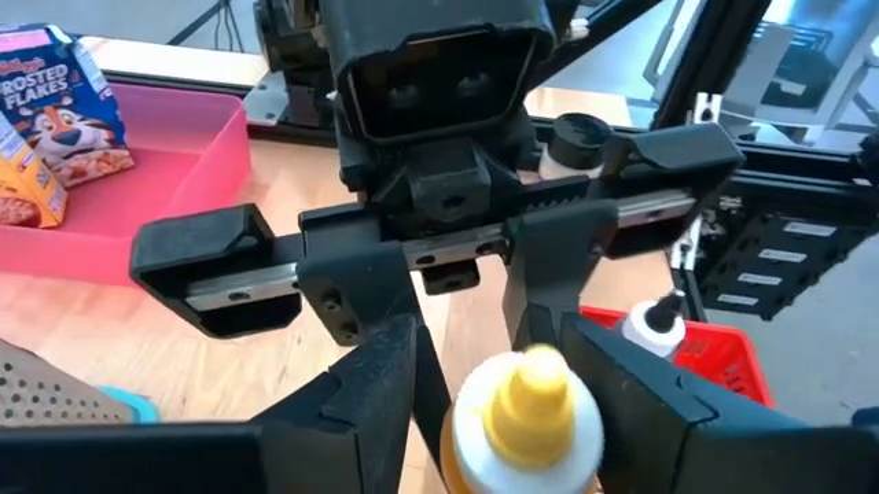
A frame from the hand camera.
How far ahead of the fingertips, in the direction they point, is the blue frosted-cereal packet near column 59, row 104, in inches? 11.4 in
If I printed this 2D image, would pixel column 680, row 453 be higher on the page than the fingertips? no
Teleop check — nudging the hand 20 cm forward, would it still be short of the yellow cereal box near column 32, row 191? yes
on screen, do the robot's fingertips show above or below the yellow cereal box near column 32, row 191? below
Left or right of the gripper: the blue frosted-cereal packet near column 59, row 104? left
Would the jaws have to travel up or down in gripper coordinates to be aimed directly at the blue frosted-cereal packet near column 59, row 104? up
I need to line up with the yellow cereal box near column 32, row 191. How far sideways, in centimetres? left by 33.8 cm
